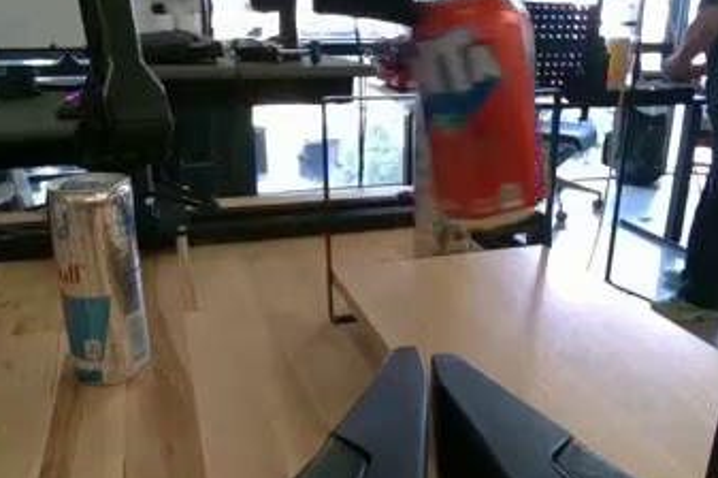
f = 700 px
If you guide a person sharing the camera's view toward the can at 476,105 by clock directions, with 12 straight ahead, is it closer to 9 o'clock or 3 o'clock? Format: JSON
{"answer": "3 o'clock"}
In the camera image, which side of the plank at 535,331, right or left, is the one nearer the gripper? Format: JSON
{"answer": "left"}
